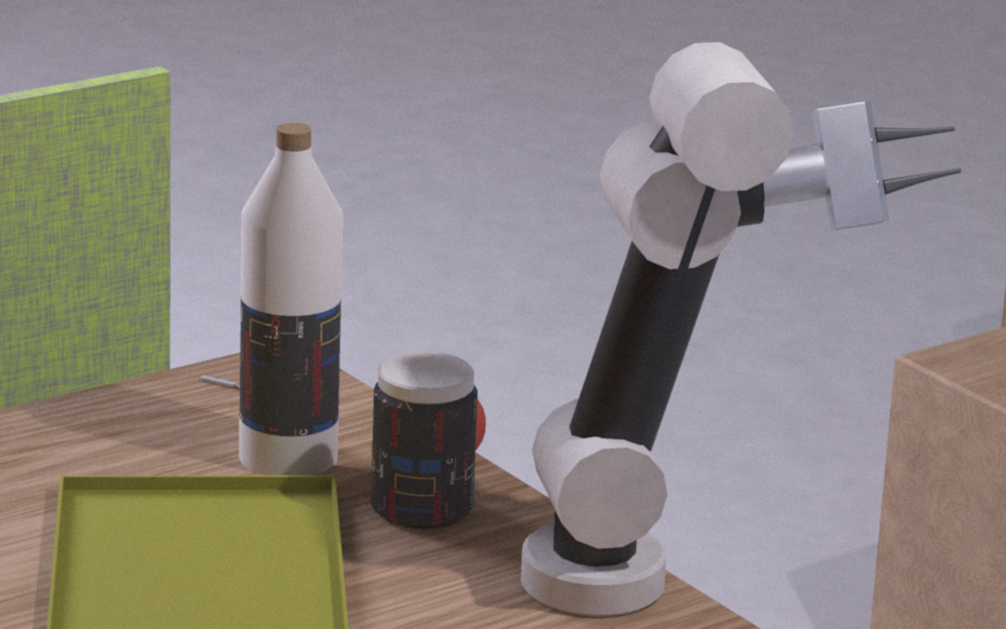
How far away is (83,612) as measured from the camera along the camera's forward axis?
267.4cm

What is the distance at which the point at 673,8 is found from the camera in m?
6.556

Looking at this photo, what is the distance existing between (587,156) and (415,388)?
297.4cm

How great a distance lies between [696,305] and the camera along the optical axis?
265.0 centimetres

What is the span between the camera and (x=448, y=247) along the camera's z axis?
531.4 centimetres

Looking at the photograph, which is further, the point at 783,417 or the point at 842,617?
the point at 783,417

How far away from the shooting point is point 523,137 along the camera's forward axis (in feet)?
19.070

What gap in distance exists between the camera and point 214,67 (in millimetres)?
6104

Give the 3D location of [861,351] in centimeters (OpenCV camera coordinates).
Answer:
(53.9, 5.6, 498.5)

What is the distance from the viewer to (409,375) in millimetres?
2815

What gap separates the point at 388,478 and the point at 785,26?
148.36 inches

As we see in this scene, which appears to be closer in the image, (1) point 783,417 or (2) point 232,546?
(2) point 232,546

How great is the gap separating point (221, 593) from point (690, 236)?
486mm

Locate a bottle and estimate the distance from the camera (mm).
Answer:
[290, 314], 2867 mm

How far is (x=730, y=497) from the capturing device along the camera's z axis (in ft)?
14.763

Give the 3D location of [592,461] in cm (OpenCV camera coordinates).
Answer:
(7.2, 11.8, 265.9)

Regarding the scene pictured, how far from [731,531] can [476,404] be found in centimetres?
161.6
